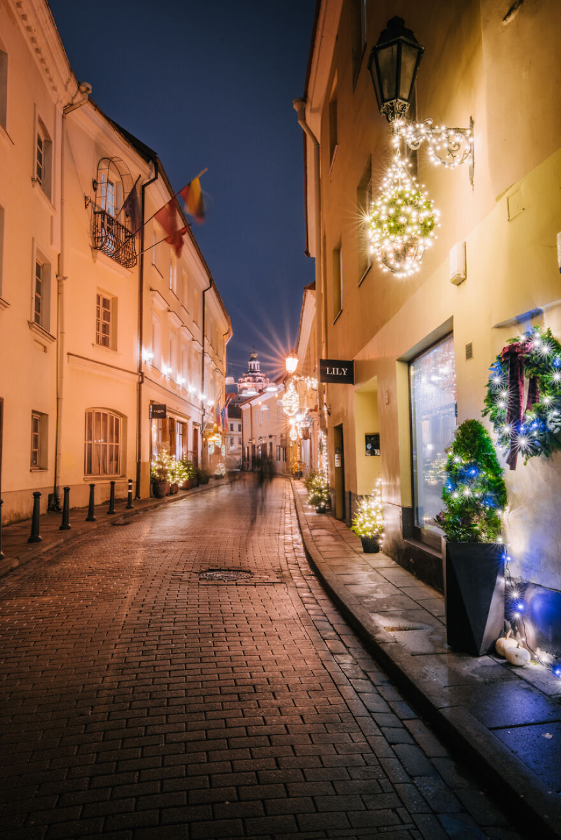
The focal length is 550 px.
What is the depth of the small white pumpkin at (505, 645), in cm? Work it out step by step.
Endpoints: (496, 652), (514, 637)
Physical span ≈ 17.6 cm
Span in the image = sqrt((514 - 496)^2 + (652 - 637)^2) = 23 px
Distance = focal length * physical span / span in the image = 550 * 17.6 / 23 = 420.9 cm
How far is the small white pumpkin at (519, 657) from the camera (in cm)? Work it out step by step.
Endpoints: (505, 656), (530, 656)
Physical span ≈ 18.2 cm
Span in the image = 530 - 505 = 25 px
Distance = focal length * physical span / span in the image = 550 * 18.2 / 25 = 400.4 cm
